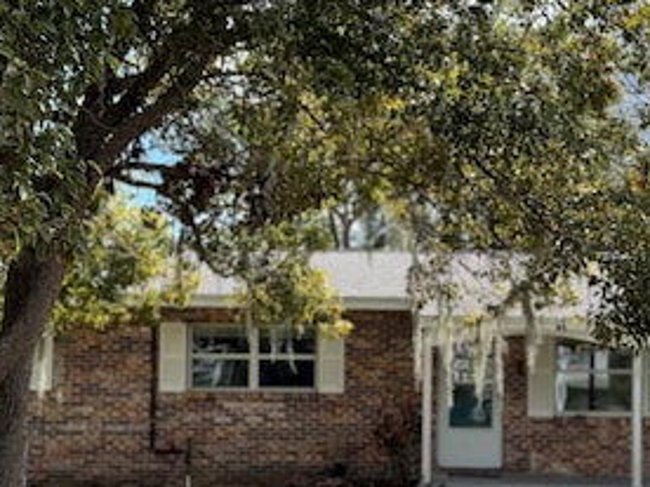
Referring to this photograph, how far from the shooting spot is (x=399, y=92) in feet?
24.3

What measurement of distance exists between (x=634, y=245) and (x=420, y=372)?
792 cm

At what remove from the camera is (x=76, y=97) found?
16.2ft

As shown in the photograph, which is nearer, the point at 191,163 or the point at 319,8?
the point at 319,8

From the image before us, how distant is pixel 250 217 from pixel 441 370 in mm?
6598

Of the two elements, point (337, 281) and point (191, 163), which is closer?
point (191, 163)

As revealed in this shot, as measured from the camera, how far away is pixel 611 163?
24.3ft

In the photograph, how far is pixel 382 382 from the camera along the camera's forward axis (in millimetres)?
15635

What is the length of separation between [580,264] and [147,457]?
9.98 m

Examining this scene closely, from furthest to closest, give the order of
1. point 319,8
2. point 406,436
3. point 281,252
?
point 406,436 > point 281,252 > point 319,8

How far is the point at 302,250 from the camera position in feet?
38.9

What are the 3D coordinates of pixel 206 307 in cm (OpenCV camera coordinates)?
(-155, 85, 1533)

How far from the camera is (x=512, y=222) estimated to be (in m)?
7.85

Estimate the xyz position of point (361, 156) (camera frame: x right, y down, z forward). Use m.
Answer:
(0.29, -0.67, 9.05)

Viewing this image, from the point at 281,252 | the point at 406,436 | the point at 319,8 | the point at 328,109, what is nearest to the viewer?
the point at 319,8

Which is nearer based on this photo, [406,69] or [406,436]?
[406,69]

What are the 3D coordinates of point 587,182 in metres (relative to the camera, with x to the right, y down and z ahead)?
(1.69, -0.40, 7.36)

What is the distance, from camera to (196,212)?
32.7ft

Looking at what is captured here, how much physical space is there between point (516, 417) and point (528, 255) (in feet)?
26.4

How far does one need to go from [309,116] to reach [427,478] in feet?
23.0

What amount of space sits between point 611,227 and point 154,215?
263 inches

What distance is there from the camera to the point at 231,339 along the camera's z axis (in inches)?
633

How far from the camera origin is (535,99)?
7103mm
